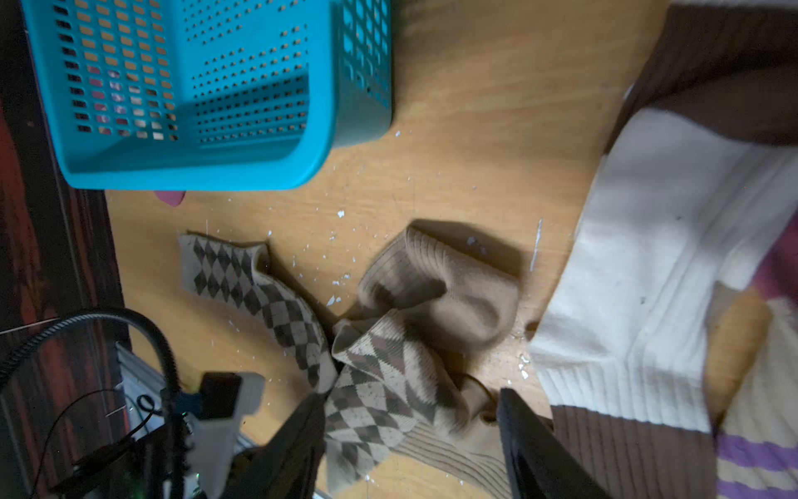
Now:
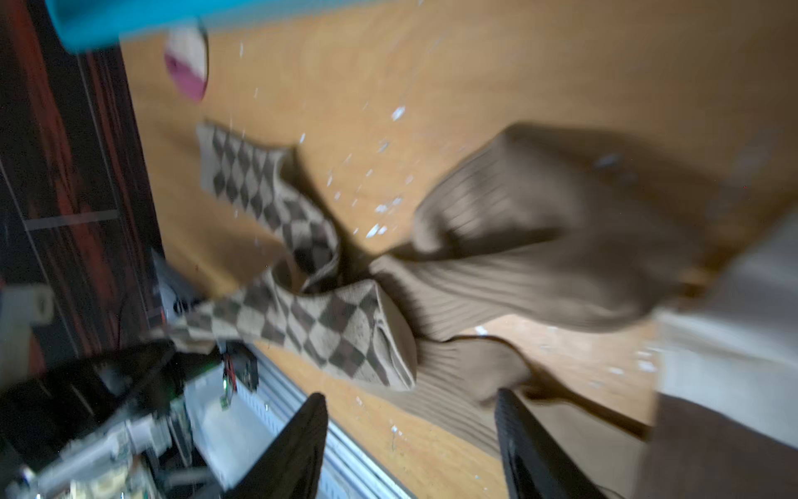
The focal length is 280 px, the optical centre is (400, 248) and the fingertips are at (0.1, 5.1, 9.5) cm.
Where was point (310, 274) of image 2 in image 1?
[288, 347]
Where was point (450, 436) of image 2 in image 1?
[425, 468]
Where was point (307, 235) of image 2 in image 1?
[284, 313]
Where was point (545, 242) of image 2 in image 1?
[438, 297]
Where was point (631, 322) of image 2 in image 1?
[498, 345]
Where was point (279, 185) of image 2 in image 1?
[256, 274]
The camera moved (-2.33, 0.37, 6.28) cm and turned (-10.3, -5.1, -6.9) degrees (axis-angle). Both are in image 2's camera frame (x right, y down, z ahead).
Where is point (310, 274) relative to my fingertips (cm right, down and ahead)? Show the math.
Match in image 1: (288, 347)
Lens distortion: small
Corrected for the turn = (288, 347) rotated by (10.3, 5.1, 6.9) degrees = (313, 280)
Parallax in y = 280 - 274 = 6 px, too small to triangulate
Depth ≈ 26.2 cm
Right of the camera = (x - centre x) × depth / focal length = (310 - 400) × 26.2 / 280 = -8.4 cm
Down from the camera = (y - centre y) × depth / focal length = (274 - 248) × 26.2 / 280 = 2.4 cm
Offset = (right, down, depth) - fingertips = (-8.4, 2.4, 26.2) - (0.1, 5.1, 9.5) = (-8.5, -2.7, 16.7) cm
Between the fingers? no
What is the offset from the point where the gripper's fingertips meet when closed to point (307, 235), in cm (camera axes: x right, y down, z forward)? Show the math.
Match in image 1: (284, 313)
Lens distortion: small, but non-square pixels can throw off triangulation
Depth ≈ 26.0 cm
Right of the camera = (x - centre x) × depth / focal length = (307 - 400) × 26.0 / 280 = -8.6 cm
Down from the camera = (y - centre y) × depth / focal length = (235 - 248) × 26.0 / 280 = -1.2 cm
Offset = (right, down, depth) - fingertips = (-8.6, -1.2, 26.0) - (0.1, 5.1, 9.5) = (-8.7, -6.3, 16.5) cm
Between the fingers? no
